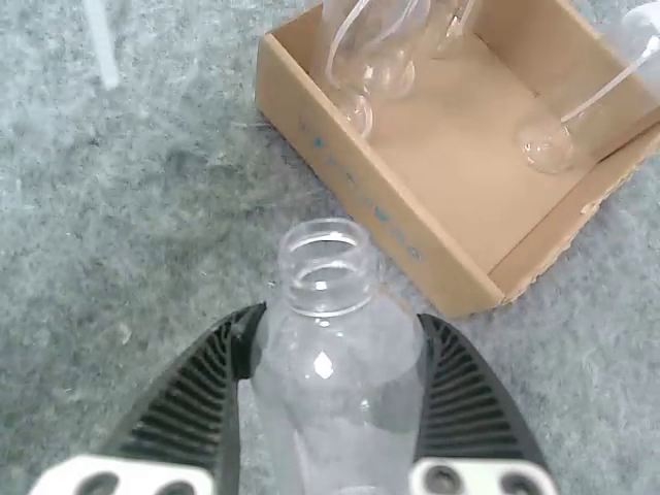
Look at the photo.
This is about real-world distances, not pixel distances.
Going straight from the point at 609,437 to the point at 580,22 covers 219 mm.
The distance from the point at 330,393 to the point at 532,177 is 221 mm.
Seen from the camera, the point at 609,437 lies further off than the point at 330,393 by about 132 mm.
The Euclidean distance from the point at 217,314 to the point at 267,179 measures 75 mm.
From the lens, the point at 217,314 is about 220 mm away.
